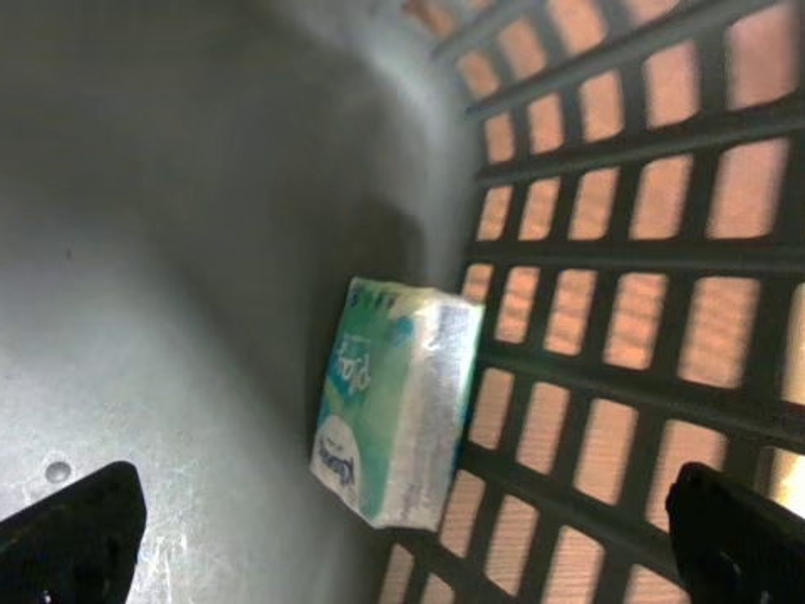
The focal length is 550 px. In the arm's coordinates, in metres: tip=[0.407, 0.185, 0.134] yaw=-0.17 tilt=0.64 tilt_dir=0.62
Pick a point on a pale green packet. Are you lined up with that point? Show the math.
Pale green packet: pixel (399, 369)
Where the gripper would land if lowered vertically: (252, 389)
Error right in the picture ≈ 0.034 m
Error up in the picture ≈ 0.012 m
Picture right, in the arm's axes = (cos(yaw), sin(yaw)) = (cos(-0.17), sin(-0.17)) = (0.986, -0.169)
Picture up, in the arm's axes = (-sin(yaw), cos(yaw)) = (0.169, 0.986)
Move = error right * picture right + error up * picture up = 0.034 * (0.986, -0.169) + 0.012 * (0.169, 0.986) = (0.036, 0.006) m
Goal = tip + move = (0.407, 0.185) + (0.036, 0.006) = (0.443, 0.191) m
Length of the move = sqrt(0.036^2 + 0.006^2) = 0.036 m
Lined up (within 0.02 m)? 0.036 >= 0.02, so no
